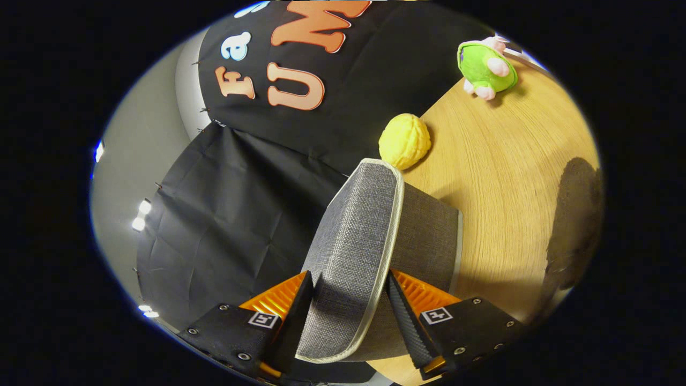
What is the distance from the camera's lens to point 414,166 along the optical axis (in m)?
0.46

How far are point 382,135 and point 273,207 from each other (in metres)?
0.71

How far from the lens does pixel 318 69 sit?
1.631 ft

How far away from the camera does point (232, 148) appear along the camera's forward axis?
3.191 ft

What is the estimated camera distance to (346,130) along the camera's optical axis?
798mm

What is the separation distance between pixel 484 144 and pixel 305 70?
70.3 cm

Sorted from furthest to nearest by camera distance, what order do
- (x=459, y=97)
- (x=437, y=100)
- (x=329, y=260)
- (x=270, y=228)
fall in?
1. (x=270, y=228)
2. (x=437, y=100)
3. (x=459, y=97)
4. (x=329, y=260)

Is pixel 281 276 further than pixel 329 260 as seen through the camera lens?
Yes

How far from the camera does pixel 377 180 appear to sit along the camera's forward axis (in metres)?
0.16

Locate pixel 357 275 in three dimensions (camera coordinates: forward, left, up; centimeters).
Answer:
(12.3, -0.7, -6.7)

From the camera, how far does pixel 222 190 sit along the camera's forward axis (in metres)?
0.87

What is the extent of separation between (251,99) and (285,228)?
86.8 centimetres

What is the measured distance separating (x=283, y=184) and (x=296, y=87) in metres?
0.61

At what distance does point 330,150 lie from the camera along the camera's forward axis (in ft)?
3.24

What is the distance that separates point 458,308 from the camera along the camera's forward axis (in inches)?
2.38

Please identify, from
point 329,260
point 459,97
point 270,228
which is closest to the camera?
point 329,260

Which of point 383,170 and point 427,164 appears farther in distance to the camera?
point 427,164

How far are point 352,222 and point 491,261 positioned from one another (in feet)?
0.55

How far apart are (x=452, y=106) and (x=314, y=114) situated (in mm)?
637

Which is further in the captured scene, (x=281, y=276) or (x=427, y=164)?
(x=281, y=276)

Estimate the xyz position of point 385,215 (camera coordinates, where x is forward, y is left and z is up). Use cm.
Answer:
(14.5, -3.1, -1.5)

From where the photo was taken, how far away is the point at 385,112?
62.4 centimetres

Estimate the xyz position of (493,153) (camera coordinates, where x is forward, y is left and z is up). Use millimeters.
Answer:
(187, -220, 81)
